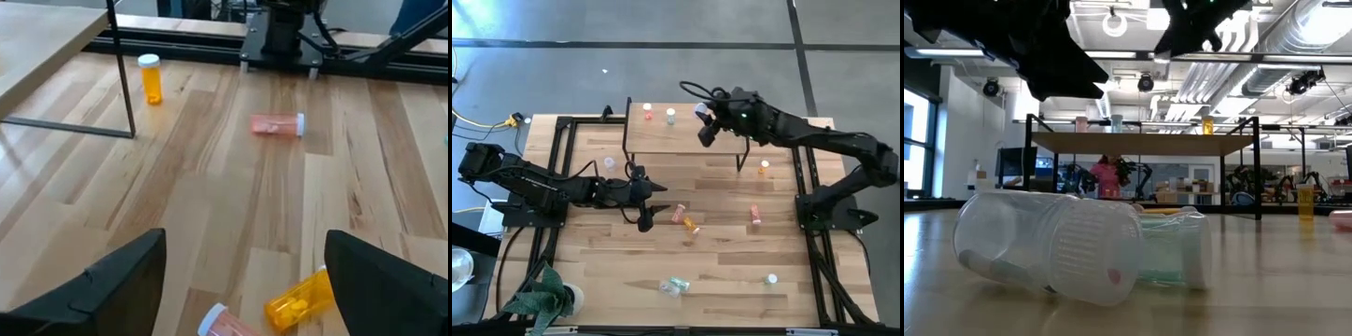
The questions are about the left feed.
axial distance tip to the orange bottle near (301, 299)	12 cm
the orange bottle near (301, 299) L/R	Right
